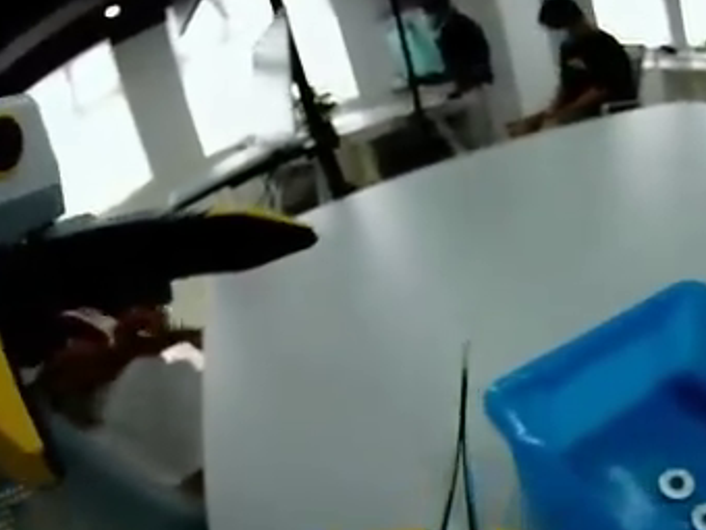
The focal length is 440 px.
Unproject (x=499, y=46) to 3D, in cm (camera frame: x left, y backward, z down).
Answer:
(-129.4, -374.3, -217.0)

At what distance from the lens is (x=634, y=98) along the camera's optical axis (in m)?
1.664

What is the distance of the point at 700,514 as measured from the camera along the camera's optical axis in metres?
0.105

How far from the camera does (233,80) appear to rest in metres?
3.789

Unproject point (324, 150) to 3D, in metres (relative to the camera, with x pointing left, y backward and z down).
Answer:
(0.065, -0.901, -0.238)

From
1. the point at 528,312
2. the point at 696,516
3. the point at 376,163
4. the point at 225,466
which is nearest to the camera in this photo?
the point at 696,516

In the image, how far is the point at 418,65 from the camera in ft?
5.724

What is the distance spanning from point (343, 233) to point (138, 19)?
4.148 m

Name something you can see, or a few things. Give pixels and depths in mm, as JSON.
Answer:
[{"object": "tweezers", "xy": [464, 429], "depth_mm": 206}]

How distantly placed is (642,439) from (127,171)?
4.447m

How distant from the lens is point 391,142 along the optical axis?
2.584 meters

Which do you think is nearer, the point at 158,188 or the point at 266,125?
the point at 266,125

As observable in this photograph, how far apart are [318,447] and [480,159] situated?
615mm

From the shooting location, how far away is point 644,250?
293mm

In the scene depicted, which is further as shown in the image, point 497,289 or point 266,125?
point 266,125

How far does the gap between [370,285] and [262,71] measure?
654mm

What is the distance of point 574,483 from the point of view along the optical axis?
0.103 meters

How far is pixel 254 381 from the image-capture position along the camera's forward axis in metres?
0.319
